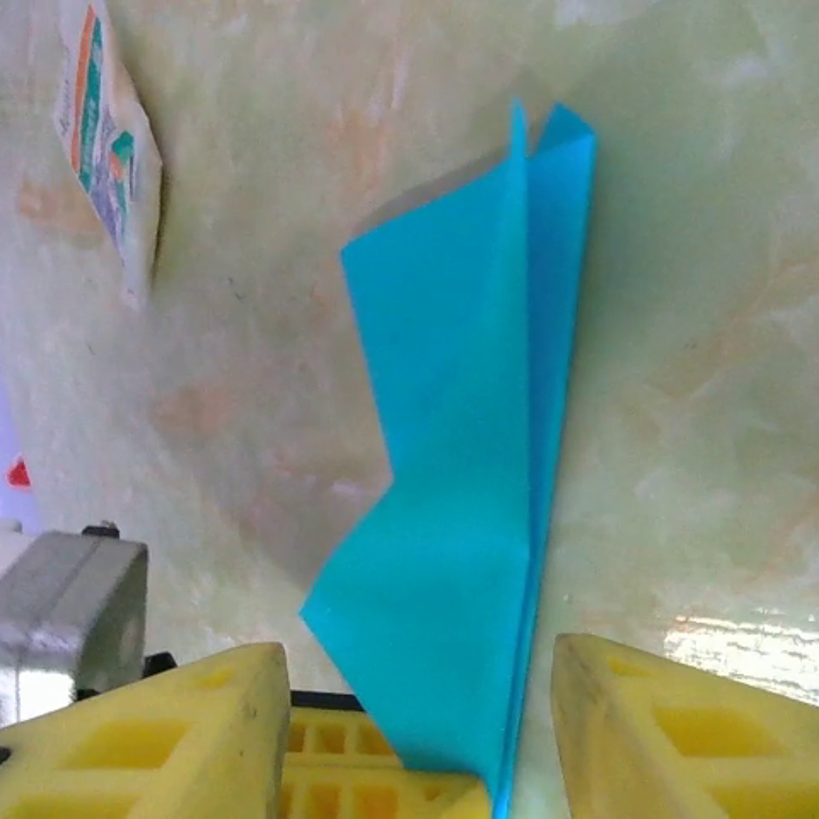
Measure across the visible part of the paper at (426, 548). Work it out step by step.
Real size ~ 13.7 cm
Edge pixels: (402, 757), (471, 182)
Size in the image = sqrt((471 - 402)**2 + (757 - 182)**2) = 579 px
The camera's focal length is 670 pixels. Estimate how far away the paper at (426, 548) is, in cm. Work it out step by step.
Depth = focal length * real size / size in the image = 670 * 13.7 / 579 = 15.9 cm
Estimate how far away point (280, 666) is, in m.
0.09
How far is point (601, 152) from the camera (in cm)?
12.2
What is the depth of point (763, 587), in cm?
11.7
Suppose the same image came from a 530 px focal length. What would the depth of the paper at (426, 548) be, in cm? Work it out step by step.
Depth = focal length * real size / size in the image = 530 * 13.7 / 579 = 12.5 cm
